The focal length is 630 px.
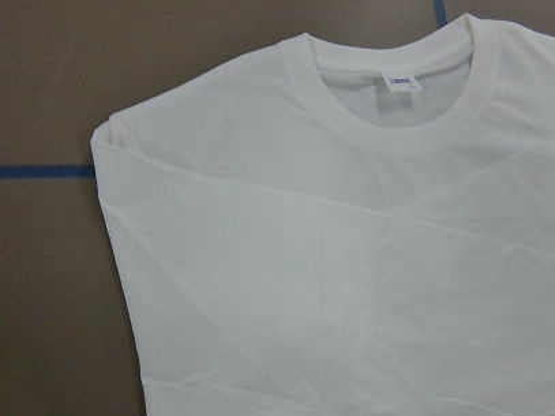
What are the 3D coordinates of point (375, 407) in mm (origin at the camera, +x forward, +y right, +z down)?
(452, 71, 145)

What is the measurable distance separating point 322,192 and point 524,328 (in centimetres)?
19.0

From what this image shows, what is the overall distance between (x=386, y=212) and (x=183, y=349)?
0.193 m

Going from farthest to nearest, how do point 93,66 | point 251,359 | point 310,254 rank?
point 93,66 → point 310,254 → point 251,359

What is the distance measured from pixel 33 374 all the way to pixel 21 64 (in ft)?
0.801

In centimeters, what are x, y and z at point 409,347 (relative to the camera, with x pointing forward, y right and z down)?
(47.2, 10.0, 10.5)

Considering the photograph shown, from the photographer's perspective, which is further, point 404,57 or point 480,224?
point 404,57

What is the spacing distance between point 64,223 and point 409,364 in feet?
0.912

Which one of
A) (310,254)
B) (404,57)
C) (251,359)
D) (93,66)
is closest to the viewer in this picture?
(251,359)

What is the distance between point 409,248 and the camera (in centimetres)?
50.0

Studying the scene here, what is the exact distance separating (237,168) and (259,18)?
0.143 meters

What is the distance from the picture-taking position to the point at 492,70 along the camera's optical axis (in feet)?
1.874

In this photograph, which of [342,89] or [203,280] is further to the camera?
[342,89]

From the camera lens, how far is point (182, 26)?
54.6cm

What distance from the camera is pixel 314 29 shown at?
563mm

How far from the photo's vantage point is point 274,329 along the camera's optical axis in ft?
1.518

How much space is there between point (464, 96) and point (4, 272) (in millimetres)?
399

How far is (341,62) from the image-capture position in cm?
55.4

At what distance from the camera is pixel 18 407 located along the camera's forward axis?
0.425 metres

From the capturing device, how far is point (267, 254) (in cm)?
48.2

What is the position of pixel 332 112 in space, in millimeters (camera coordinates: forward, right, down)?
(534, 45, -79)

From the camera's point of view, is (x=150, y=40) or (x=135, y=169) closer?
(x=135, y=169)

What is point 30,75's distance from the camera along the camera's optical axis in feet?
1.678
